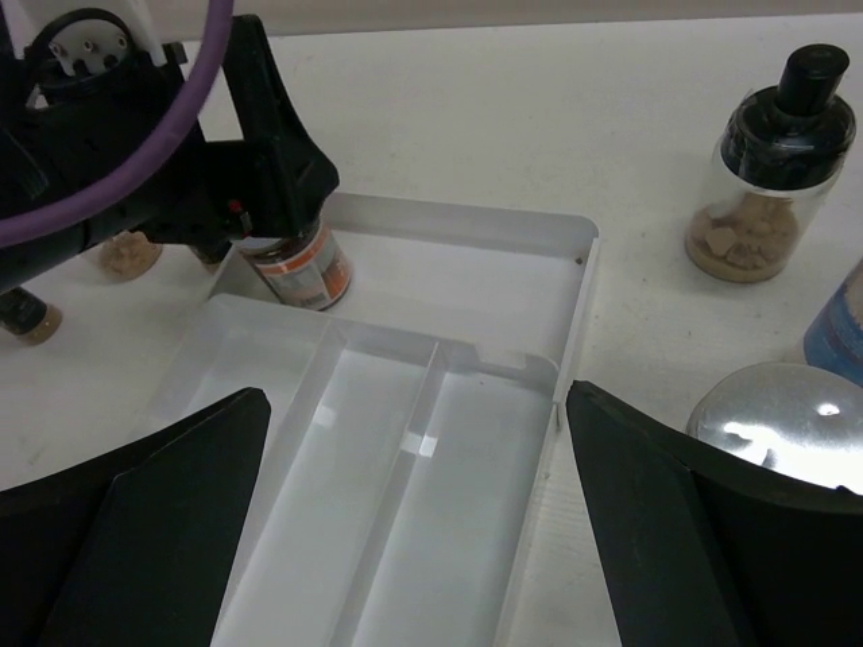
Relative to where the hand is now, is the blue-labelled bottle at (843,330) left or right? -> right
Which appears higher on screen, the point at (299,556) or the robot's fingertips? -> the robot's fingertips
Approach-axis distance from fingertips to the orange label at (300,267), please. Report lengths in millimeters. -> 184 mm
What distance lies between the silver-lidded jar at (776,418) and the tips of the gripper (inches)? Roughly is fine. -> 4 in
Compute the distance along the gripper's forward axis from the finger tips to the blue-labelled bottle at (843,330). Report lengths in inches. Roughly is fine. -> 3 in
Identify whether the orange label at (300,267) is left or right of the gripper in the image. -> left
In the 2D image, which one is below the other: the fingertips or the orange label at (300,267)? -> the fingertips
